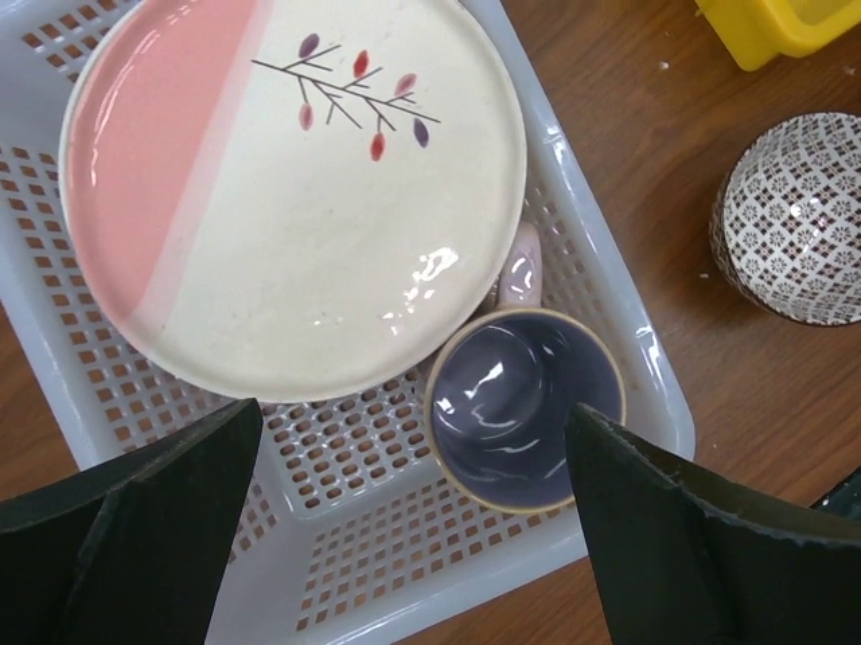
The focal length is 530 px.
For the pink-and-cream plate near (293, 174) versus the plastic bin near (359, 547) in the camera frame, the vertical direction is up.
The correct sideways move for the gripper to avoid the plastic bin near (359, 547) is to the right.
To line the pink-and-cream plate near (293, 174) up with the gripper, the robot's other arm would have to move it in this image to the right.
